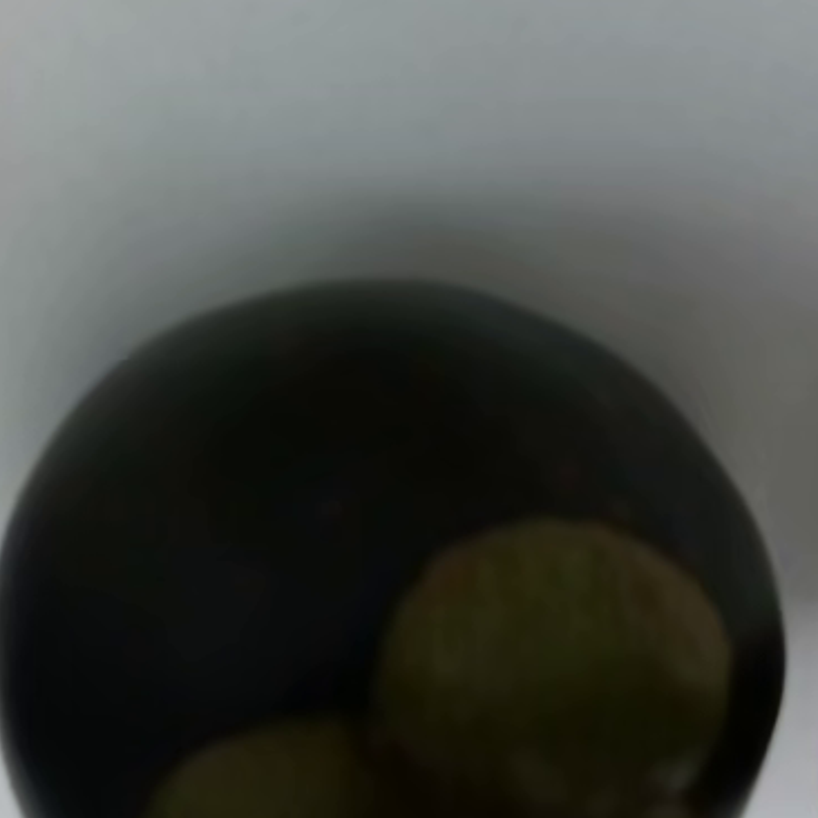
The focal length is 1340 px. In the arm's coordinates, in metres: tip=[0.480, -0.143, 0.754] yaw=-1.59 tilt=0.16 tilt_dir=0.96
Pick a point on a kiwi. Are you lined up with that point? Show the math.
Kiwi: at (555, 664)
Spot straight below the gripper: (341, 557)
Gap right in the image ~ 0.017 m
Gap up in the image ~ 0.021 m (measured parallel to the ground, though from here the point appears below the landing spot)
Image right, in the arm's axes = (cos(yaw), sin(yaw)) = (cos(-1.59), sin(-1.59)) = (-0.019, -1.000)
Image up, in the arm's axes = (-sin(yaw), cos(yaw)) = (1.000, -0.019)
Move = gap right * image right + gap up * image up = 0.017 * (-0.019, -1.000) + 0.021 * (1.000, -0.019) = (0.021, -0.017) m
New position = tip + move = (0.480, -0.143) + (0.021, -0.017) = (0.501, -0.160) m
Distance to move = sqrt(0.021**2 + (-0.017)**2) = 0.027 m
Lined up (within 0.02 m)? 0.027 >= 0.02, so no
